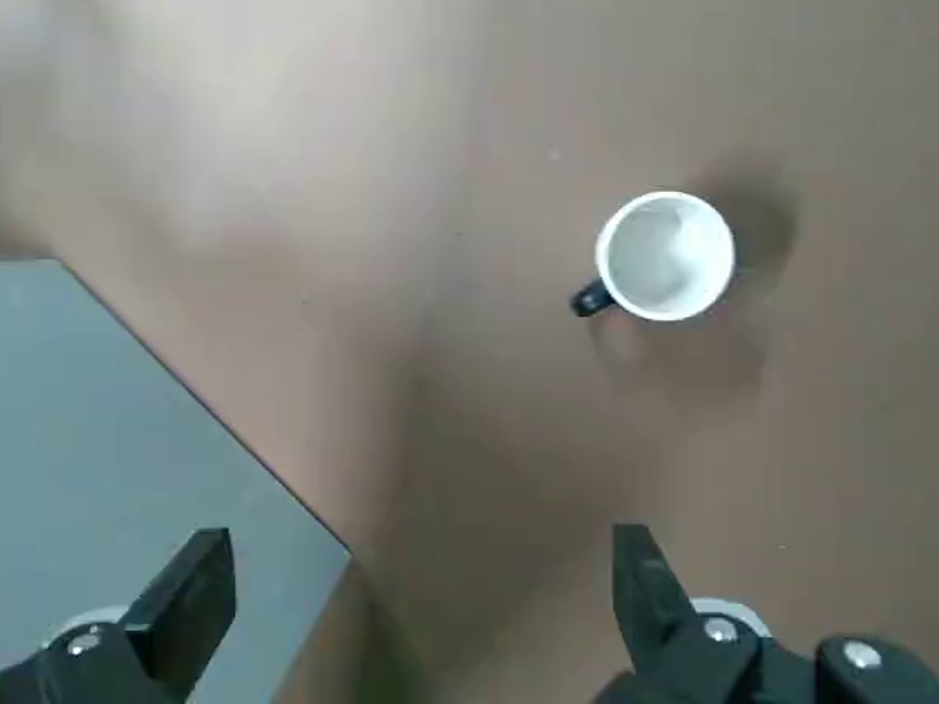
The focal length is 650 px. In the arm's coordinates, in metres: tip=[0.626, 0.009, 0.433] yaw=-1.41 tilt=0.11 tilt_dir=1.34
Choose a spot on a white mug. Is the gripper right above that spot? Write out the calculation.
White mug: at (664, 254)
Going straight down, the gripper lands at: (506, 332)
Gap right in the image ≈ 0.136 m
Gap up in the image ≈ 0.068 m
Image right, in the arm's axes = (cos(yaw), sin(yaw)) = (cos(-1.41), sin(-1.41)) = (0.160, -0.987)
Image up, in the arm's axes = (-sin(yaw), cos(yaw)) = (0.987, 0.160)
Move = gap right × image right + gap up × image up = 0.136 × (0.160, -0.987) + 0.068 × (0.987, 0.160) = (0.089, -0.123) m
New position = tip + move = (0.626, 0.009) + (0.089, -0.123) = (0.715, -0.114) m
Distance to move = √(0.089² + (-0.123)²) = 0.152 m
Lined up (within 0.02 m)? 0.152 ≥ 0.02, so no
